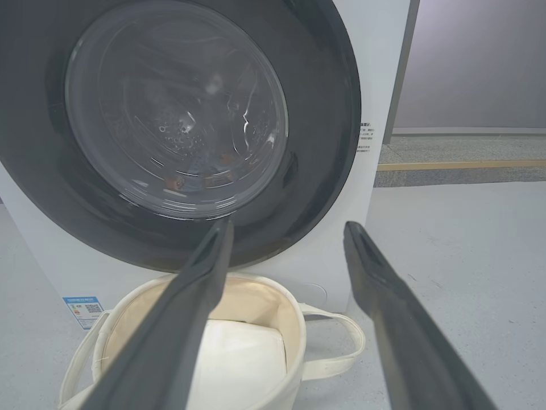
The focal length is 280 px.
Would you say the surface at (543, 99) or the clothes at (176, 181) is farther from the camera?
the surface at (543, 99)
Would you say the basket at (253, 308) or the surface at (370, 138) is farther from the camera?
the basket at (253, 308)
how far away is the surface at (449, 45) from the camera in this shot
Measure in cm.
about 122.2 cm
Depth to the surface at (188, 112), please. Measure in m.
about 0.414 m
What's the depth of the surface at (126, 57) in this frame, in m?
about 0.366 m
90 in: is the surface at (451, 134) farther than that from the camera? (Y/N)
N
